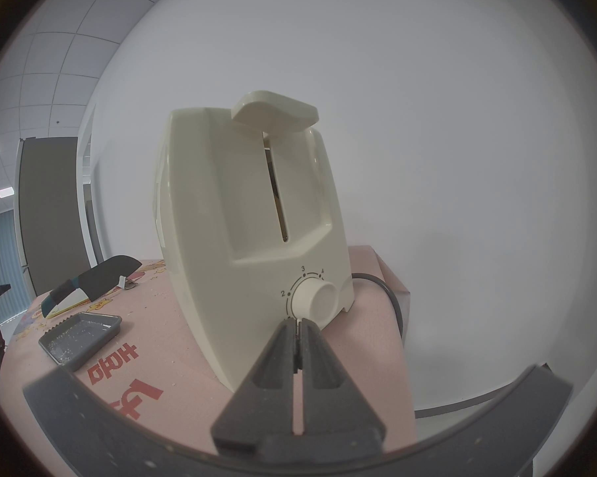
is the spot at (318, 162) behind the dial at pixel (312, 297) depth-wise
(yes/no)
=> yes
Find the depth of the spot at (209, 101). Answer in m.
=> 0.361m
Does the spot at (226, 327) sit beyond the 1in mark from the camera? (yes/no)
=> yes
